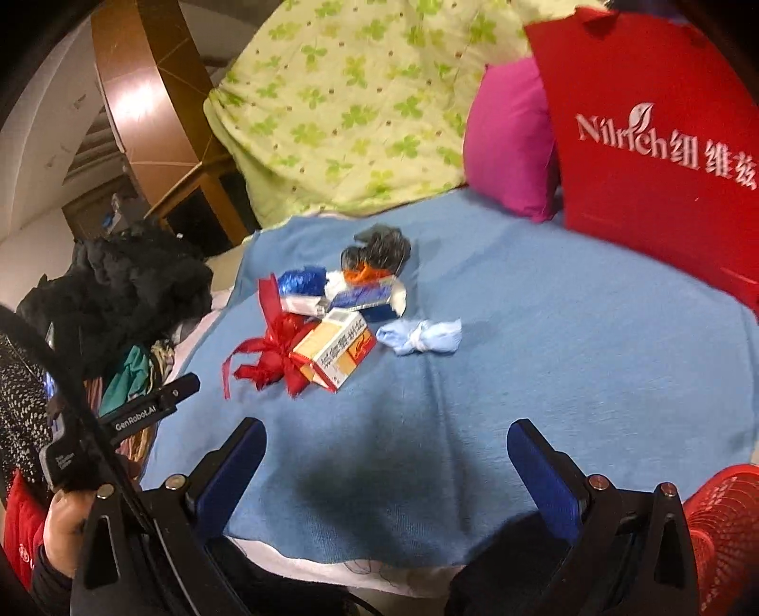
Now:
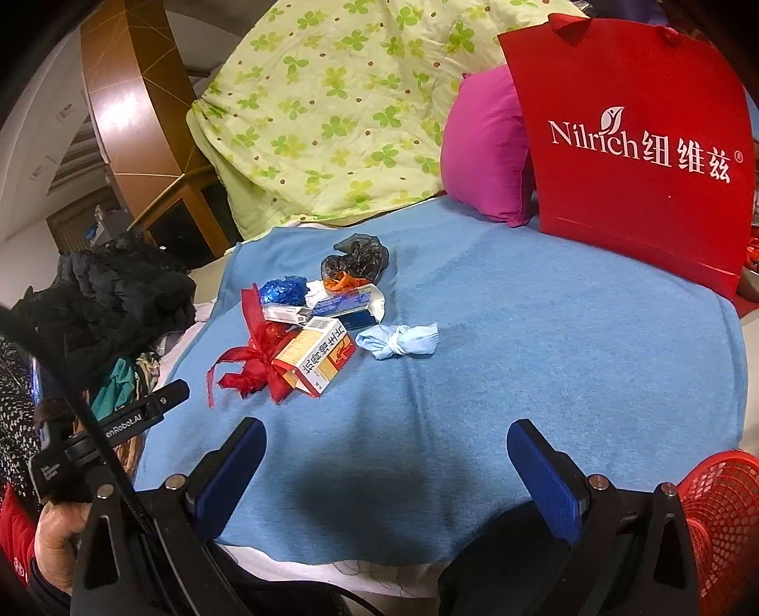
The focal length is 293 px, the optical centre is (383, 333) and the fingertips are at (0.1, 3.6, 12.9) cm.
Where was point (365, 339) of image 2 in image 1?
[385, 333]
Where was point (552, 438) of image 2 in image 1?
[573, 443]
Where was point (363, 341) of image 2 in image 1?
[383, 336]
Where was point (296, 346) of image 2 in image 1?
[314, 338]
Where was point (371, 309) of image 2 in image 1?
[392, 303]
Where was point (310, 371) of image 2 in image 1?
[328, 365]
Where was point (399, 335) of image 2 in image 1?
[421, 331]
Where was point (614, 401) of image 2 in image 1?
[636, 407]
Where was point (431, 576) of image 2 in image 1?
[442, 579]
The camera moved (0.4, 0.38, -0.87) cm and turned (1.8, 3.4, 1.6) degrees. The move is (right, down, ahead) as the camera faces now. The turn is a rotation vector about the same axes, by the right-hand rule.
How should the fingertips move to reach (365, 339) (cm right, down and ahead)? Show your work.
In image 1: (385, 333)
Lens distortion: small
With the camera's turn undone = (385, 333) rotated by (-1.8, -3.4, -1.6) degrees = (368, 342)
Disparity in x = 368 - 365 = 3 px, too small to triangulate
Estimated depth: about 29.5 cm
Right of the camera = (x - centre x) * depth / focal length = (365 - 383) * 29.5 / 293 = -1.8 cm
Down from the camera = (y - centre y) * depth / focal length = (339 - 333) * 29.5 / 293 = 0.6 cm
From the fingertips = (right, down, depth) - fingertips = (-1.8, 0.6, 29.5) - (0.1, 3.6, 12.9) = (-1.9, -3.0, 16.6) cm
If I closed now, would that point be between the fingertips? no
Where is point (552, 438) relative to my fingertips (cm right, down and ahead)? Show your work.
In image 1: (573, 443)
Lens distortion: too large to triangulate
Estimated depth: about 18.6 cm
Right of the camera: about 12.9 cm
Down from the camera: about 8.0 cm
From the fingertips = (right, down, depth) - fingertips = (12.9, 8.0, 18.6) - (0.1, 3.6, 12.9) = (12.8, 4.4, 5.7) cm
If I closed now, would that point be between the fingertips? no
